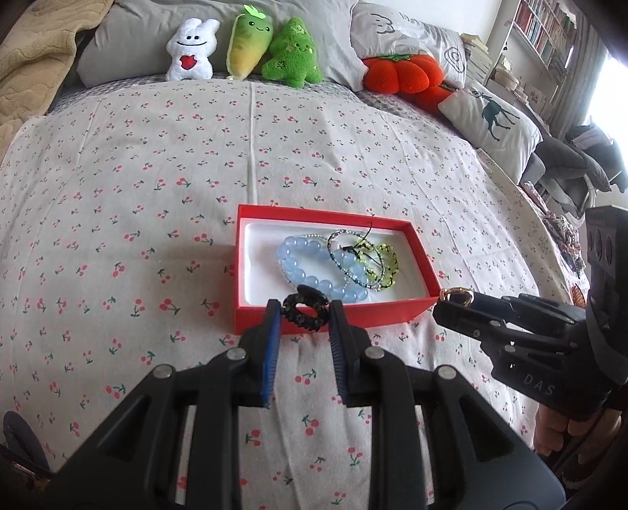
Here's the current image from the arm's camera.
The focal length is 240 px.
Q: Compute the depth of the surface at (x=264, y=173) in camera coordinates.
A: Maybe 288 mm.
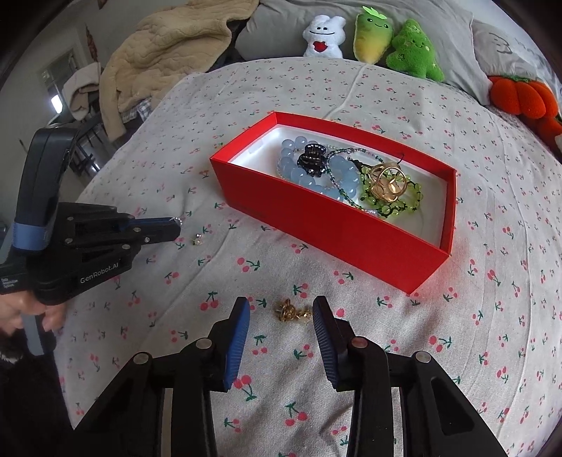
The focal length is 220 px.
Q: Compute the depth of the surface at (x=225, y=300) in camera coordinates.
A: Maybe 150 mm.
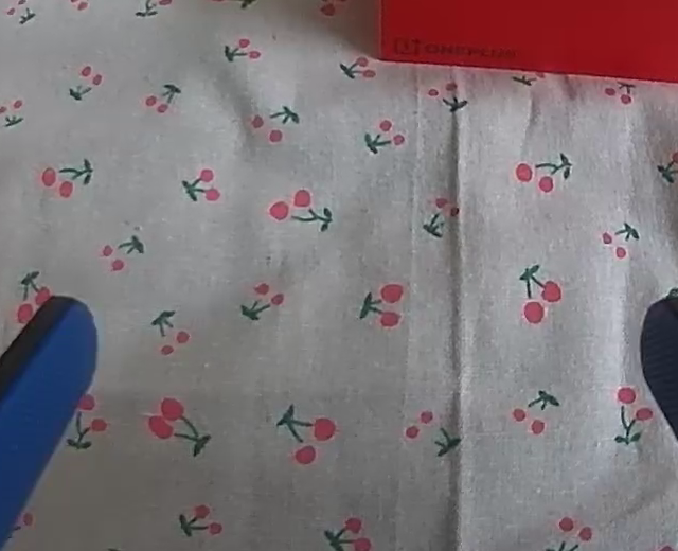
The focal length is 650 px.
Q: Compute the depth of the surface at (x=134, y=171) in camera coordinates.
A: Maybe 203 mm.
